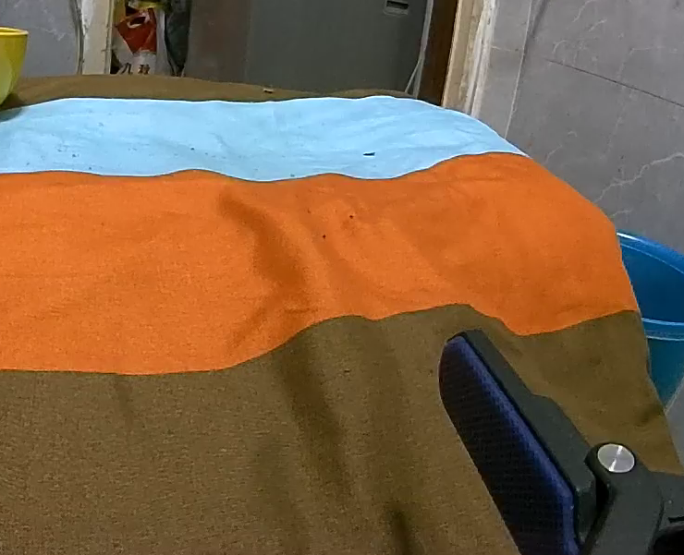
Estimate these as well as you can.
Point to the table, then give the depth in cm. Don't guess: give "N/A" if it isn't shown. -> 157,252, 22 centimeters
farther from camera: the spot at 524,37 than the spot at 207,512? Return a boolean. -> True
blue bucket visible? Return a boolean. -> True
